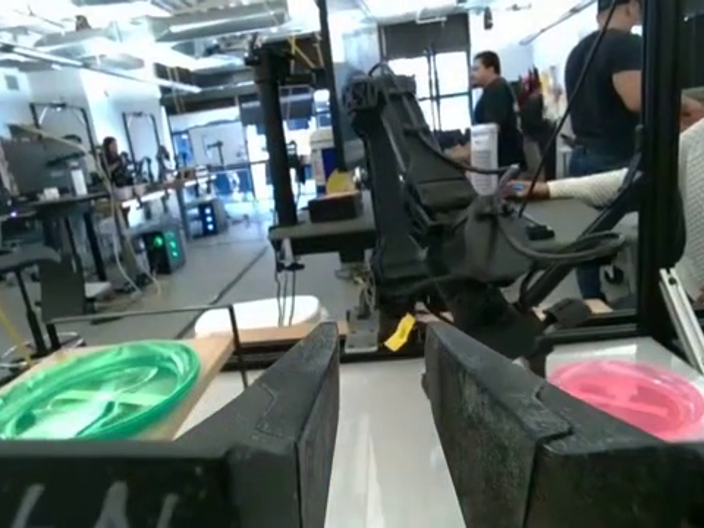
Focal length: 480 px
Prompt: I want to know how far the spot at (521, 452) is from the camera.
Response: about 6.1 cm

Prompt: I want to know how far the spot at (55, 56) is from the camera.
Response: about 418.5 cm

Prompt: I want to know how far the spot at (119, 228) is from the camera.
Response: about 368.7 cm

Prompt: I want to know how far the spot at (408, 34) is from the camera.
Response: about 479.6 cm

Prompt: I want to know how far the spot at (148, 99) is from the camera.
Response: about 479.1 cm

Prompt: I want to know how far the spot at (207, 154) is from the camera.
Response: about 464.3 cm

